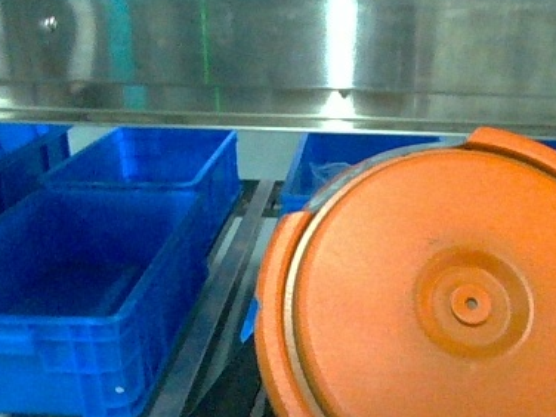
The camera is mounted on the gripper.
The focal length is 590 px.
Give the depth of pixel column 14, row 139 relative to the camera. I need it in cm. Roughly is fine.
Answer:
Roughly 133 centimetres.
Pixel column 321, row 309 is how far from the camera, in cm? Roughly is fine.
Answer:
I'd say 7 centimetres.
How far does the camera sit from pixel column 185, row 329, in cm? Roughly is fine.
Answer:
Somewhere near 100 centimetres.
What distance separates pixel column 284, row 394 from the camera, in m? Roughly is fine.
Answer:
About 0.07 metres from the camera.
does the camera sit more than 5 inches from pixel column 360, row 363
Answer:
no
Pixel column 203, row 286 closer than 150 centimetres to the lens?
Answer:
yes
